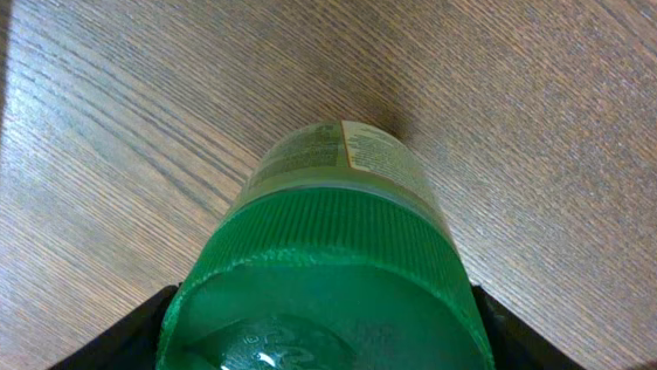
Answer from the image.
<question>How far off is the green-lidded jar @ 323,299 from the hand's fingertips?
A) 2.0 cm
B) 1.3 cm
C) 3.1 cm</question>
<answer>C</answer>
